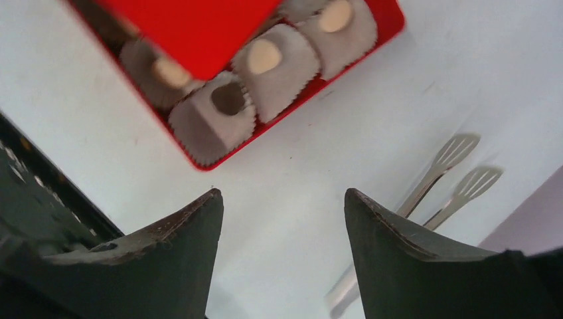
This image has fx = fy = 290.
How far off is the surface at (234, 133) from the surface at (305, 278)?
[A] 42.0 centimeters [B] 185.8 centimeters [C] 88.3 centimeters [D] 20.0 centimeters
[D] 20.0 centimeters
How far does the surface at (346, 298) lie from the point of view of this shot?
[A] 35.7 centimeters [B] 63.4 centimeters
[A] 35.7 centimeters
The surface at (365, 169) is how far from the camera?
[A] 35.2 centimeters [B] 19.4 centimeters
[A] 35.2 centimeters
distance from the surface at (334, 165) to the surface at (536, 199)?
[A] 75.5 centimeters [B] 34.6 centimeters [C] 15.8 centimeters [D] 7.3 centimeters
[B] 34.6 centimeters
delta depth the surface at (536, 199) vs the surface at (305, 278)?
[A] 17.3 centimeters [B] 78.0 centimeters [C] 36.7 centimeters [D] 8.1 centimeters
[D] 8.1 centimeters
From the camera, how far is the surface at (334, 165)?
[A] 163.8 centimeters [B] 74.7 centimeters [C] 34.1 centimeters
[C] 34.1 centimeters
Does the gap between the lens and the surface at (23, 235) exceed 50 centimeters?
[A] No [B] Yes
[A] No
